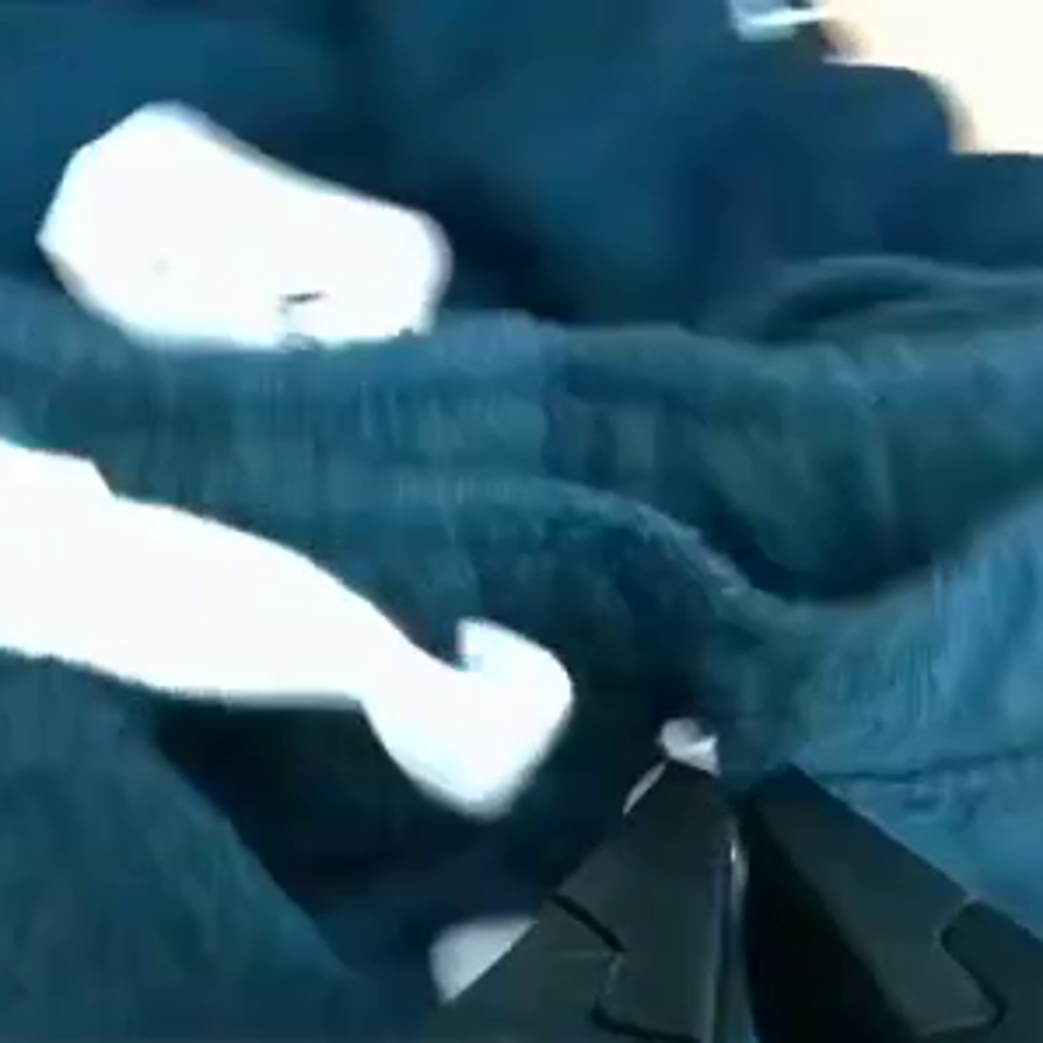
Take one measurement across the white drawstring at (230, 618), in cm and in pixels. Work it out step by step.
True size ≈ 1.7 cm
Edge pixels: (203, 696), (259, 538)
Size in the image = √((259 − 203)² + (696 − 538)²) = 168 px
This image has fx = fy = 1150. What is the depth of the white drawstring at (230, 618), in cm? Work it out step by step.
Distance from the camera = focal length × true size ÷ size in the image = 1150 × 1.7 ÷ 168 = 11.6 cm
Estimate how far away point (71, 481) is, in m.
0.12
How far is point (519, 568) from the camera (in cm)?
11.9
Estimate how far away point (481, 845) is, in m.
0.12
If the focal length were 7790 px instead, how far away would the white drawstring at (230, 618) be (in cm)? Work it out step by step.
Distance from the camera = focal length × true size ÷ size in the image = 7790 × 1.7 ÷ 168 = 78.8 cm
